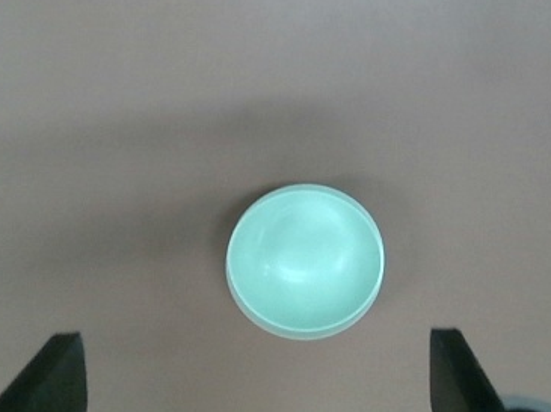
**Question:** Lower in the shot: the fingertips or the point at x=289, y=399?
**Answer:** the point at x=289, y=399

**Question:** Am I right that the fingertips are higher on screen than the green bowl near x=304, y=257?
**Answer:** no

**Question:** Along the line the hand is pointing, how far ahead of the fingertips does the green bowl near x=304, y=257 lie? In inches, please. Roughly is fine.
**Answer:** 15

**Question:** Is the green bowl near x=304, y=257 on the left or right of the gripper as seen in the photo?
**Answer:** right

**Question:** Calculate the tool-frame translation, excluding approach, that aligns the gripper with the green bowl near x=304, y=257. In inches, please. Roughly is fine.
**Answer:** right 1, down 4

